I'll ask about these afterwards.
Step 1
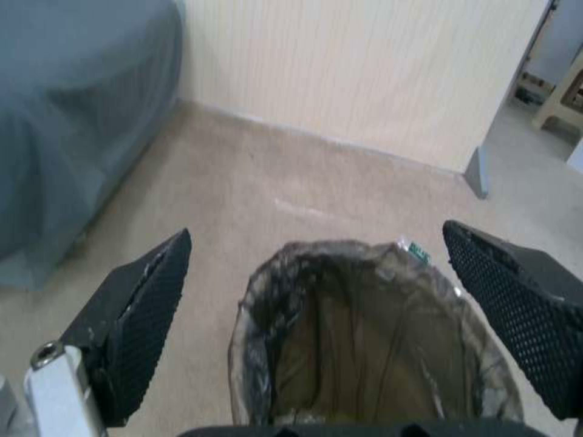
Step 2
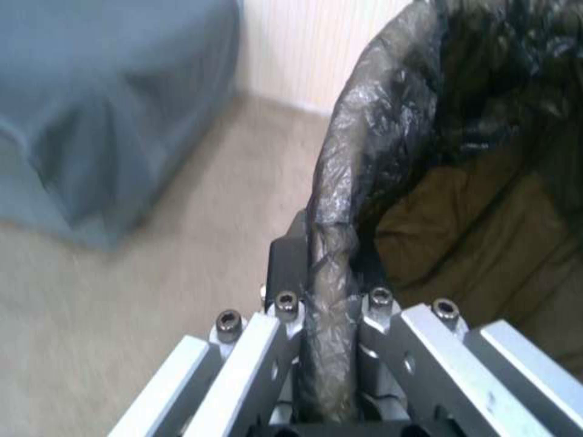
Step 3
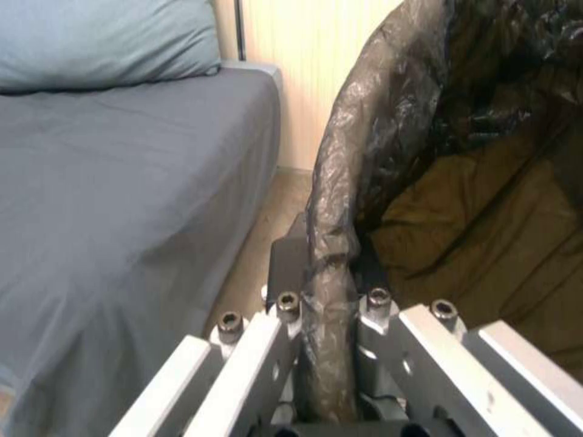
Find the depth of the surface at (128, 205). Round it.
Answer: Somewhere near 15 inches.
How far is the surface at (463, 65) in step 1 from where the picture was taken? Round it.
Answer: That's 41 inches.
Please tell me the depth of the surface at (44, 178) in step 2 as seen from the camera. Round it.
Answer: I'd estimate 15 inches.
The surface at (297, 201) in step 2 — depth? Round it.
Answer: It's about 31 inches away.
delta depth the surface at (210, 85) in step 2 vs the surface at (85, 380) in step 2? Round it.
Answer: Depth difference is 14 inches.
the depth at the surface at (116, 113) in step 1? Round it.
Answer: 22 inches or so.
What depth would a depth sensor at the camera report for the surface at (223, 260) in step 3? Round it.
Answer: The camera is 21 inches from the surface at (223, 260) in step 3.
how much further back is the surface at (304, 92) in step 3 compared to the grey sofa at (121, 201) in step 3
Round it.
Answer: The surface at (304, 92) in step 3 is 22 inches farther back.
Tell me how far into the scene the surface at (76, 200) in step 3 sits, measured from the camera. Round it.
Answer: 15 inches.
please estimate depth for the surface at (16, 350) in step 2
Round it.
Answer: The surface at (16, 350) in step 2 sits about 18 inches away.
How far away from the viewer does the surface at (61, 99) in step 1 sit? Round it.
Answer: I'd estimate 16 inches.
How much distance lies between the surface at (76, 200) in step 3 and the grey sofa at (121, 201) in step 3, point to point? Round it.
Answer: Straight line: 2 inches.
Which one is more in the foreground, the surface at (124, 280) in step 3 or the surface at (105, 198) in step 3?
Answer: The surface at (124, 280) in step 3, it seems.
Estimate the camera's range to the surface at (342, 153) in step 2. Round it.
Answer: About 5 inches.
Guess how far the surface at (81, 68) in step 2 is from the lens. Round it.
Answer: I'd say 16 inches.
